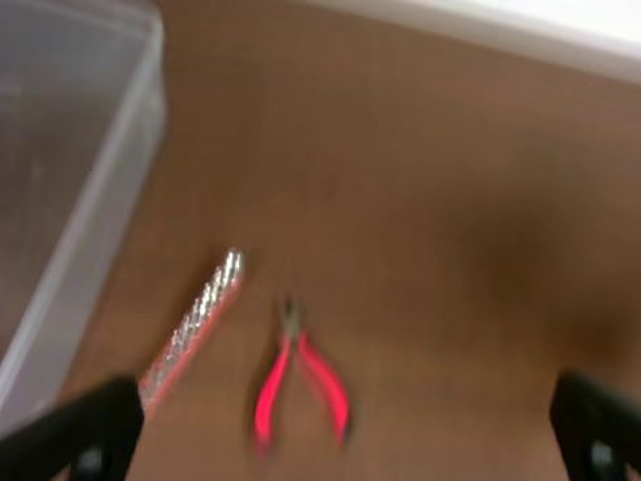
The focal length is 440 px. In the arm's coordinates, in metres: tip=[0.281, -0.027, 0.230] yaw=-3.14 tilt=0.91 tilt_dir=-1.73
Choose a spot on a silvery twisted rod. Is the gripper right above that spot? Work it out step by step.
Silvery twisted rod: at (195, 321)
Where the gripper would land: (279, 428)
Error right in the picture ≈ -0.068 m
Error up in the picture ≈ 0.073 m
Picture right, in the arm's axes = (cos(yaw), sin(yaw)) = (cos(-3.14), sin(-3.14)) = (-1.000, -0.002)
Picture up, in the arm's axes = (-sin(yaw), cos(yaw)) = (0.002, -1.000)
Move = error right × picture right + error up × picture up = -0.068 × (-1.000, -0.002) + 0.073 × (0.002, -1.000) = (0.068, -0.073) m
New position = tip + move = (0.281, -0.027) + (0.068, -0.073) = (0.349, -0.100) m
Length of the move = √(0.068² + (-0.073)²) = 0.100 m
Lined up (within 0.02 m)? 0.100 ≥ 0.02, so no
